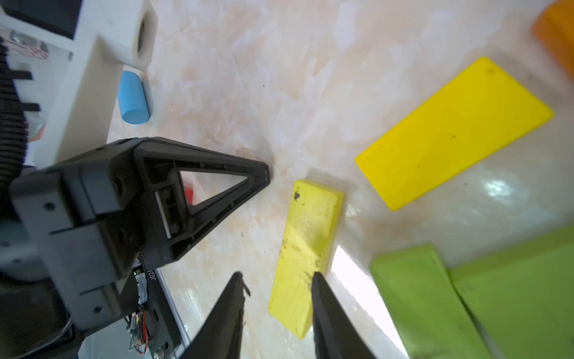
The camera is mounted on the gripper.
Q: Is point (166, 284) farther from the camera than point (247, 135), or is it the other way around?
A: Depth comparison of point (166, 284) and point (247, 135): the farther is point (166, 284).
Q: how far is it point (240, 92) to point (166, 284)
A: The estimated distance from point (166, 284) to point (240, 92) is 9 in.
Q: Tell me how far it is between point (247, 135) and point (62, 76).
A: Straight-line distance, point (247, 135) to point (62, 76): 4 in.
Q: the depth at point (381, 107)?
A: Point (381, 107) has a depth from the camera of 4 in.
